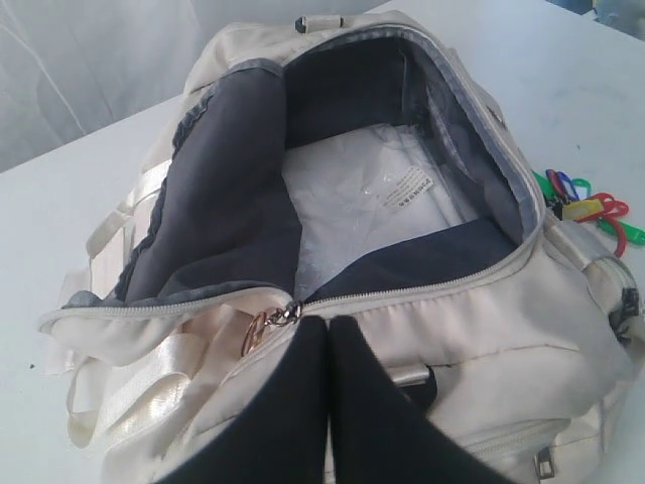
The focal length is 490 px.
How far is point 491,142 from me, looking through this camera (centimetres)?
About 37.0 cm.
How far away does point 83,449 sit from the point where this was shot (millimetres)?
About 412 mm.
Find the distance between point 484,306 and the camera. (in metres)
About 0.260 m.
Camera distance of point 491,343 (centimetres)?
About 25.4 cm.
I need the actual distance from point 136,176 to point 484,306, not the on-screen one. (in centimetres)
About 48.2 cm.
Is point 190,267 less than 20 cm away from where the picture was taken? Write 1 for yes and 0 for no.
0
